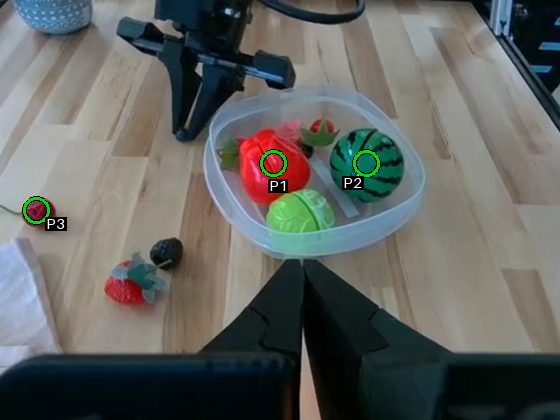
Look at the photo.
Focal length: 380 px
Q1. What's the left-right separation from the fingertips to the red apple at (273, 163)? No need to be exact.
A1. 1 centimeter left.

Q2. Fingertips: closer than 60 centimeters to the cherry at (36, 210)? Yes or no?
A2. yes

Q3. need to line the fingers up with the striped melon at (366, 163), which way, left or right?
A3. Going by the photo, right.

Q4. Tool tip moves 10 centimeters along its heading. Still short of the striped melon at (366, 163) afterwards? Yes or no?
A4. yes

